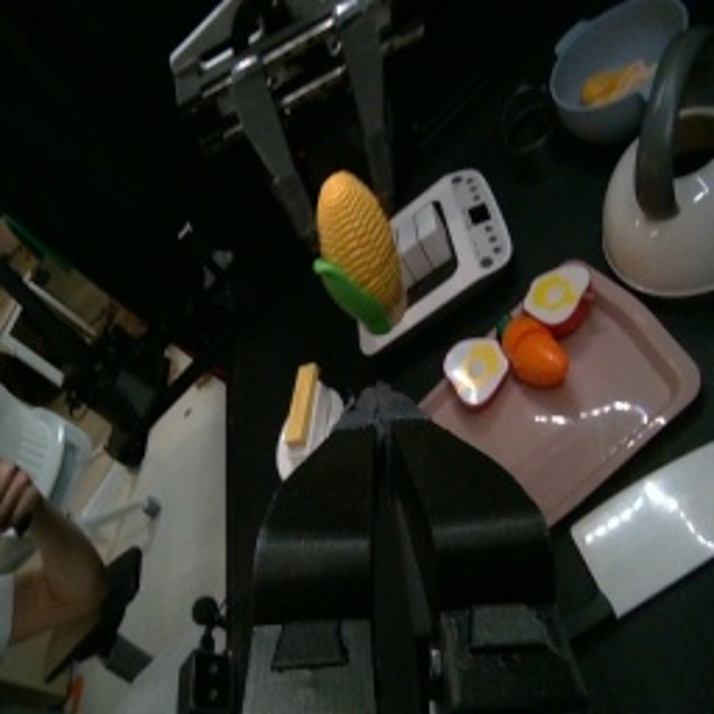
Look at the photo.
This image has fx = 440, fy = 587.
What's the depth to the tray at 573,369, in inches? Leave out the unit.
15
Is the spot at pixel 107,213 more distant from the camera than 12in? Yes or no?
Yes.
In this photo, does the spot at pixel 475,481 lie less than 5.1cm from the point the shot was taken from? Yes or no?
No.
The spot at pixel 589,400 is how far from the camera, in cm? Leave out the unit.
35
